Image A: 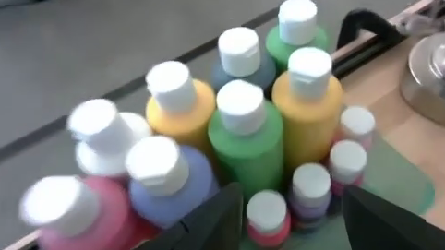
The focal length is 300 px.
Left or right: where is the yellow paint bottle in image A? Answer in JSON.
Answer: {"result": "right"}
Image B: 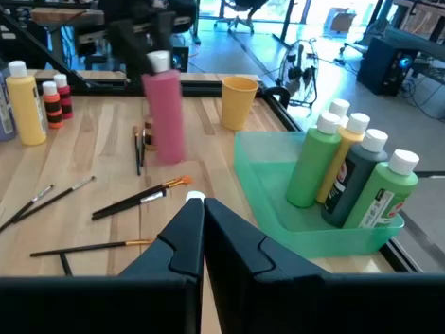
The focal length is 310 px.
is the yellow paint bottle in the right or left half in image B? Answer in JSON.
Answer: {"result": "left"}
